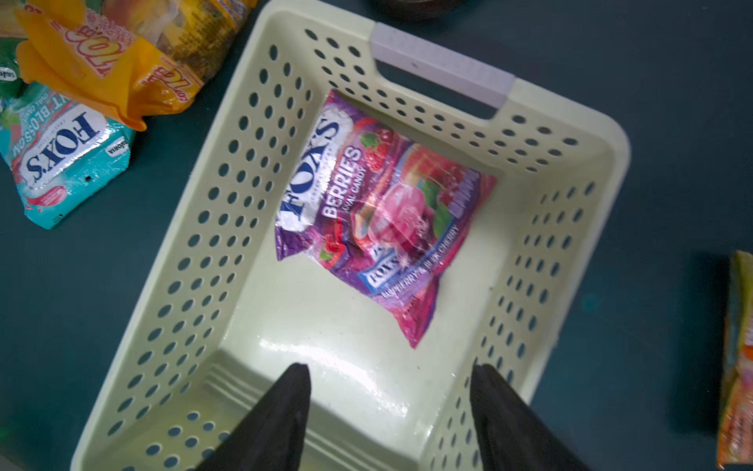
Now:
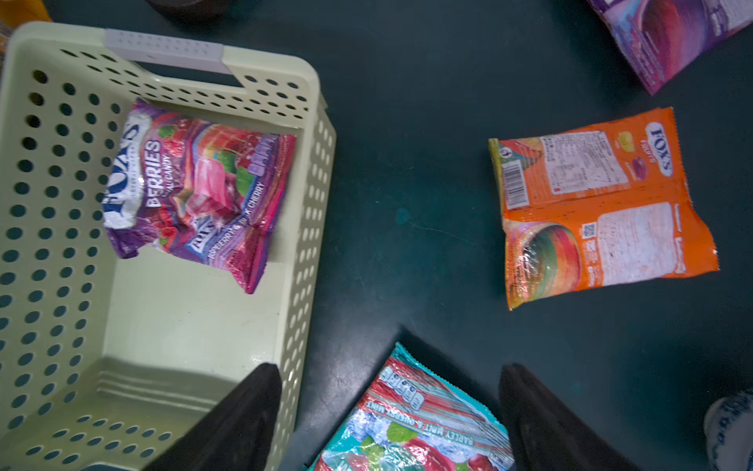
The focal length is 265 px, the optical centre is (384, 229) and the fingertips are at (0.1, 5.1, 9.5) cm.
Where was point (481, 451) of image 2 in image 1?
out of view
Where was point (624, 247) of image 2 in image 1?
out of view
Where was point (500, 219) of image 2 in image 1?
[721, 348]
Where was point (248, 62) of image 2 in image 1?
[540, 106]
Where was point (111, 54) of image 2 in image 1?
[362, 48]
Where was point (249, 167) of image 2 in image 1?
[449, 205]
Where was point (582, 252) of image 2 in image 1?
out of view
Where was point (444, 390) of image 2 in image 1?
out of view
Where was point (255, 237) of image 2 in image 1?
[431, 284]
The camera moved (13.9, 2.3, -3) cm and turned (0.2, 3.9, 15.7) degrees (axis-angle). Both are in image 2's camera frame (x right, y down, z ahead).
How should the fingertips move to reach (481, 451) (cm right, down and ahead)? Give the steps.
Same point in image 1: out of view, so can't triangulate
Depth: about 21.8 cm
Right of the camera: about 8.0 cm
Down from the camera: about 17.1 cm
Offset = (right, down, depth) - fingertips = (8.0, 17.1, 21.8) - (0.1, 5.1, 9.5) = (7.9, 12.0, 12.3) cm
Is that point where the fingertips would close? no
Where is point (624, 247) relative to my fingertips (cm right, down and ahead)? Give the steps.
Same point in image 1: out of view, so can't triangulate
Depth: about 22.1 cm
Right of the camera = (x - centre x) * depth / focal length = (624 - 384) * 22.1 / 265 = 20.0 cm
Down from the camera = (y - centre y) * depth / focal length = (247 - 229) * 22.1 / 265 = 1.5 cm
Offset = (right, down, depth) - fingertips = (20.0, 1.5, 22.1) - (0.1, 5.1, 9.5) = (19.9, -3.6, 12.6) cm
Is that point where the fingertips would close? no
